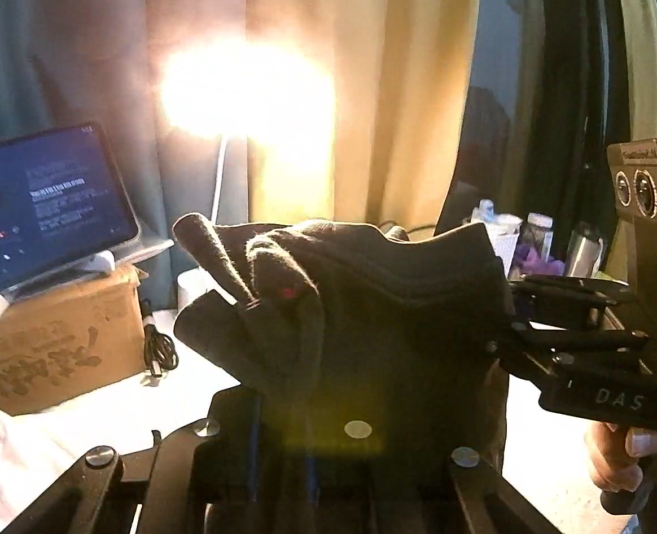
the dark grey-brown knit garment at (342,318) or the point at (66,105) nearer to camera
The closer one is the dark grey-brown knit garment at (342,318).
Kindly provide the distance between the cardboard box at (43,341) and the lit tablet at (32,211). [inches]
roughly 5.3 in
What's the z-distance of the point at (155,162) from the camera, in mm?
Close to 363 mm.
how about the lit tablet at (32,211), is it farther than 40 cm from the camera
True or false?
False.
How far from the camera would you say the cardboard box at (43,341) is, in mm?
Close to 242 mm.
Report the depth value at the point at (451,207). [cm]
62.1 cm, roughly.
